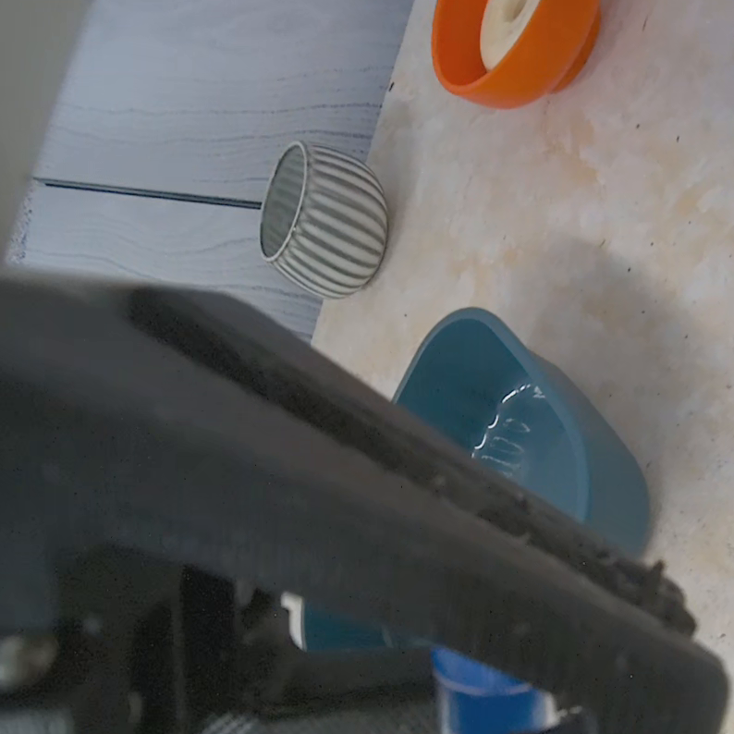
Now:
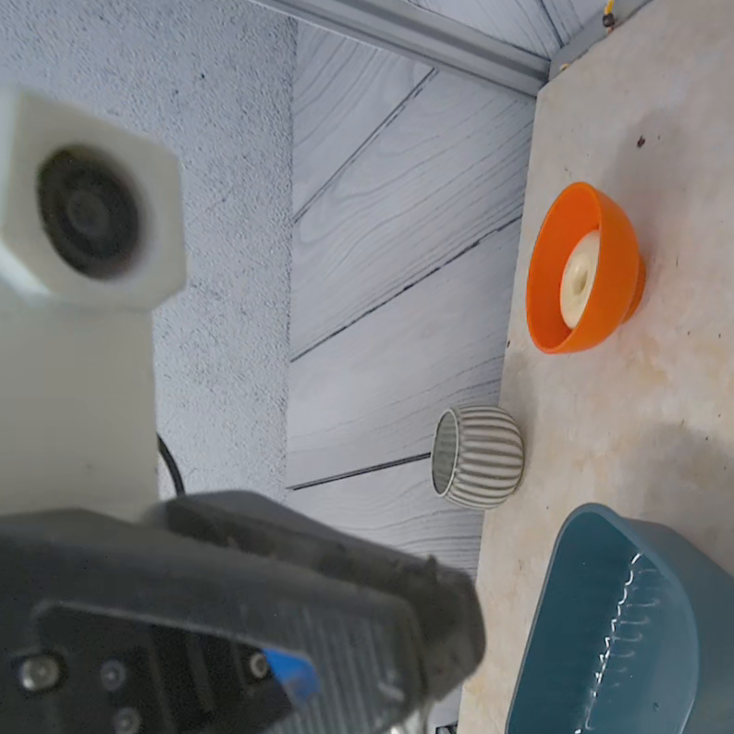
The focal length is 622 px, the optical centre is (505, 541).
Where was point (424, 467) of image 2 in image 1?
[250, 219]
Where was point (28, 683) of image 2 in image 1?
moved
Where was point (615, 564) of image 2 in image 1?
[481, 400]
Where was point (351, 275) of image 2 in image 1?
out of view
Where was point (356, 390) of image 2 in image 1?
[161, 70]
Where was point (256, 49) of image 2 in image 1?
out of view
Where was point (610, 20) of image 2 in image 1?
out of view
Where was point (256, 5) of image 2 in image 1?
out of view
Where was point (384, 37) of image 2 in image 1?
out of view
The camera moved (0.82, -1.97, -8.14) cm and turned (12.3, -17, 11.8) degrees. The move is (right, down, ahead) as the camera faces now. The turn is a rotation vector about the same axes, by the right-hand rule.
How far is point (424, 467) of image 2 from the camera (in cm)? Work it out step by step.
In image 1: (250, 219)
Lens distortion: small, but non-square pixels can throw off triangulation
Estimated depth ≈ 68.1 cm
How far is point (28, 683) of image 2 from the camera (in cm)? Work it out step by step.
In image 1: it moved, so can't triangulate
Estimated depth ≈ 9.2 cm
